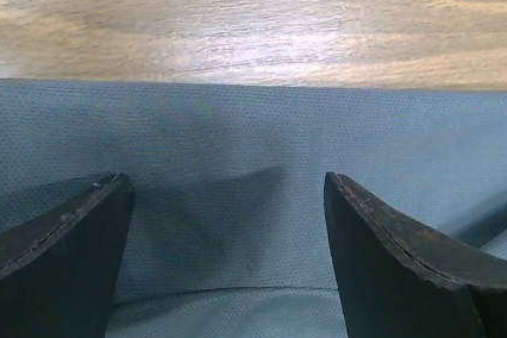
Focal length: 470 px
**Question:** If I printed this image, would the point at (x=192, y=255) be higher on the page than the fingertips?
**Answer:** No.

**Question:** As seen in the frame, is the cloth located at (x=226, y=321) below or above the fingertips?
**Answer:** In the frame, the cloth located at (x=226, y=321) is below the fingertips.

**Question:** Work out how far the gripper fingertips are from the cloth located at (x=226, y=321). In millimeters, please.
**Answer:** I estimate 58 millimeters.

